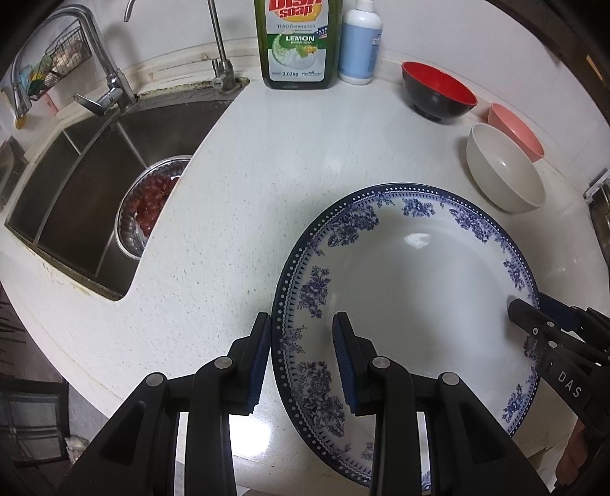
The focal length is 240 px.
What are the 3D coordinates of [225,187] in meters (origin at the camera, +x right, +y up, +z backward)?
(-0.072, 0.066, -0.205)

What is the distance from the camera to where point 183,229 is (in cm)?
18.9

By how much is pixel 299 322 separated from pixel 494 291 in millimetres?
154

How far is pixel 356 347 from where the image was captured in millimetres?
88

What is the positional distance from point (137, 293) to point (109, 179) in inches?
16.10

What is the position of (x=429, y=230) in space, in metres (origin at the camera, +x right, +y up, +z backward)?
(0.094, 0.021, -0.156)

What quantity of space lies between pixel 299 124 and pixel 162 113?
30.1 centimetres

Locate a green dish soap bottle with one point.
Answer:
(297, 42)

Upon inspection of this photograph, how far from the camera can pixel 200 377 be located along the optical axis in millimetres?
67

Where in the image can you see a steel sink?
[88,191]

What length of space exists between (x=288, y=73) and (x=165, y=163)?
0.328 metres

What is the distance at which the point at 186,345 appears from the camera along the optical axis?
6.01 inches

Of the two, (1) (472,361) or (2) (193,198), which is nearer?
(1) (472,361)

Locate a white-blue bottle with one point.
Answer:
[360,46]

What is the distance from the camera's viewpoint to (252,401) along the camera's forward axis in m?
0.069

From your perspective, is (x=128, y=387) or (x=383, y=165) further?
(x=383, y=165)

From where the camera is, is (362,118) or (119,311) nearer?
(119,311)

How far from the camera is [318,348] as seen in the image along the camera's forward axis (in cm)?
11.6

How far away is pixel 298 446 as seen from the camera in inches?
4.97

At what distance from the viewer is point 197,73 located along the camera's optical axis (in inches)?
12.60
